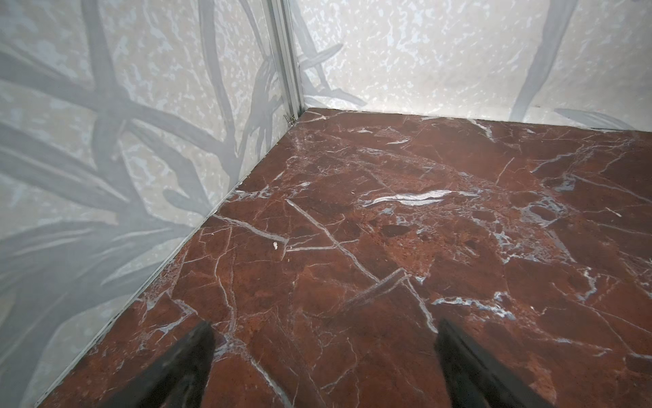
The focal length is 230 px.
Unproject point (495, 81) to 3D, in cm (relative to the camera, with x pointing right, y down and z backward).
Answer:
(26.0, -17.2, -34.7)

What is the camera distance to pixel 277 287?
20.4 cm

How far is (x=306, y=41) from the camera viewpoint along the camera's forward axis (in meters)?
0.410

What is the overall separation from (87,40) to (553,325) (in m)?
0.429

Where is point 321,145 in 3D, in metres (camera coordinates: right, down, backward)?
(-0.006, -0.083, -0.353)

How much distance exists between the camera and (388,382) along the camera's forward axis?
149mm

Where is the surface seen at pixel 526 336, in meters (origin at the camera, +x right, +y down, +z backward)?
(0.139, 0.086, -0.158)

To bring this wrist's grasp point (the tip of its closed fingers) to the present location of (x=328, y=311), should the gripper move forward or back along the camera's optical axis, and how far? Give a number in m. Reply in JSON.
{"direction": "forward", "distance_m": 0.090}

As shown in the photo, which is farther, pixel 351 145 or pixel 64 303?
pixel 351 145

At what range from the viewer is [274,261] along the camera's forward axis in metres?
0.221

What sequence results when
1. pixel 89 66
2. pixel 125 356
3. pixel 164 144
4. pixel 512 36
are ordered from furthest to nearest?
pixel 512 36 → pixel 164 144 → pixel 89 66 → pixel 125 356

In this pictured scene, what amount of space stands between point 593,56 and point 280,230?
444mm

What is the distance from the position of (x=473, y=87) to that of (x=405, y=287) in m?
0.338

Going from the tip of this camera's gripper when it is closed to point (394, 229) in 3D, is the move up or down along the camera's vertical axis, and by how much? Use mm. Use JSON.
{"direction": "up", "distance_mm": 26}

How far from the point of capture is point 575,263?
187mm

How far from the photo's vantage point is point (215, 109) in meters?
0.329

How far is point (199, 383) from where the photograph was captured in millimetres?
85

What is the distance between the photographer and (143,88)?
0.245m

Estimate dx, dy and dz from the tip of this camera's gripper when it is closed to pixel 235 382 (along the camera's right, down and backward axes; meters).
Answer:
(-0.062, 0.066, -0.065)

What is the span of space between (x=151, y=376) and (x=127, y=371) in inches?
6.36

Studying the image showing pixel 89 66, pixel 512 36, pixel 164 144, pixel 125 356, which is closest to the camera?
pixel 125 356

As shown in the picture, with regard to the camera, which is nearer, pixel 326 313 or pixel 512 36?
pixel 326 313

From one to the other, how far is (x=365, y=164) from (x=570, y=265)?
8.37 inches

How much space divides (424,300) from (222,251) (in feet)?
0.641

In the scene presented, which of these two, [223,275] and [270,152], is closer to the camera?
[223,275]

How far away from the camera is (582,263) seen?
0.186 meters

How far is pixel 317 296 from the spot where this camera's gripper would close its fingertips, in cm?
10.3
